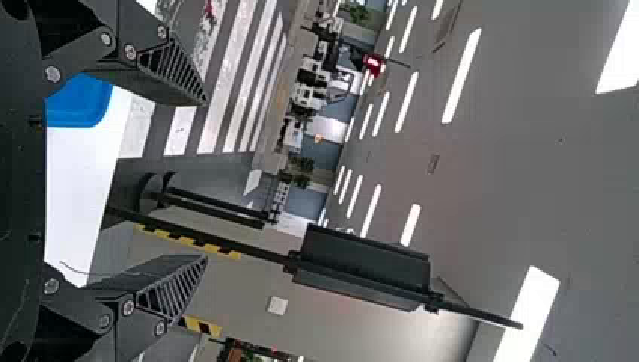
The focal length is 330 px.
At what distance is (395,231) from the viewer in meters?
4.773

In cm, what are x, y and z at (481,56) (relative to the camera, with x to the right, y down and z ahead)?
(182.6, -139.2, 367.2)

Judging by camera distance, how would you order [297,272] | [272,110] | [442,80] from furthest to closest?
[272,110], [442,80], [297,272]

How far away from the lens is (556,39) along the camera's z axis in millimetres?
2510

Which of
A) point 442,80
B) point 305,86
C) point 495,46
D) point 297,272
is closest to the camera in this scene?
point 297,272

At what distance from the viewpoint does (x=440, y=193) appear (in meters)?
3.724

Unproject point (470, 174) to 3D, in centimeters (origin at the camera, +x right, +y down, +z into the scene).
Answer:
(147.5, -5.0, 318.4)

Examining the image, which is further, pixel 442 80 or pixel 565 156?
pixel 442 80

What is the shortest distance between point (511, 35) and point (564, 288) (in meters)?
2.502

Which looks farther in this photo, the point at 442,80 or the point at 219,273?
the point at 442,80

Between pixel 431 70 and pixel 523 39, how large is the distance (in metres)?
2.425

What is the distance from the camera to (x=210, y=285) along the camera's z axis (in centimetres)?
231.9

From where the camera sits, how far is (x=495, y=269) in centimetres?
244.6

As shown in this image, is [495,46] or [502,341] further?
[495,46]

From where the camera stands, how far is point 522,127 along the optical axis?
8.590ft

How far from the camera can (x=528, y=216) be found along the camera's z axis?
2.260 m

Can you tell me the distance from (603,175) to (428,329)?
58.78 inches

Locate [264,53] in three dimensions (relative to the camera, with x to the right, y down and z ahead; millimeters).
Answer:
(-758, -1712, 4426)

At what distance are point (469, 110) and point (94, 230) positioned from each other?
376.2 cm

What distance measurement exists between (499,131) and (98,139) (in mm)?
3136

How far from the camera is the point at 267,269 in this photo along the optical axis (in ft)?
7.632

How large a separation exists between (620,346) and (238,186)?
4.881 meters

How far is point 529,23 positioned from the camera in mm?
2939
